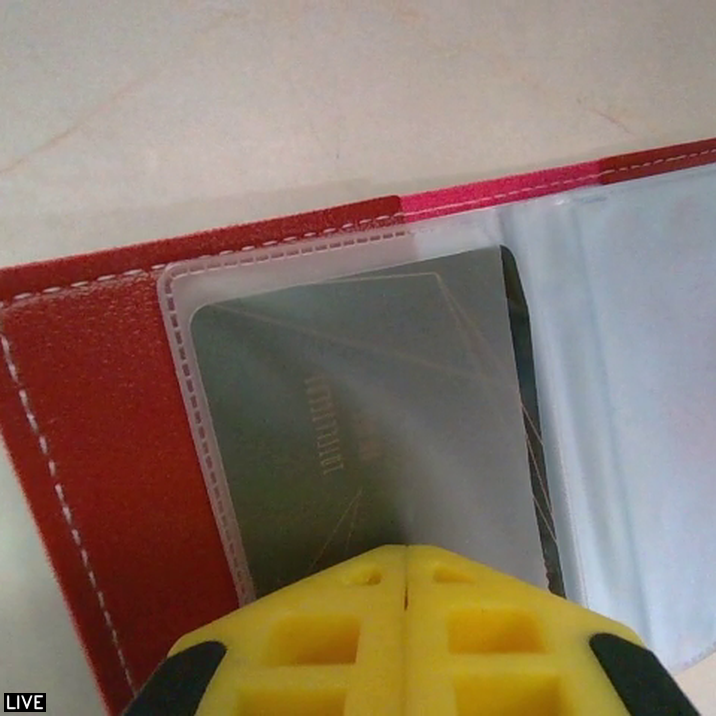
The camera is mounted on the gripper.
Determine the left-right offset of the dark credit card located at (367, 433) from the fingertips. left by 0.006 meters
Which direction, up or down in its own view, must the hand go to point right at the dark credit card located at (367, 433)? up
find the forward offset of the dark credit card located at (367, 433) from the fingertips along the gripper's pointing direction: 0.008 meters
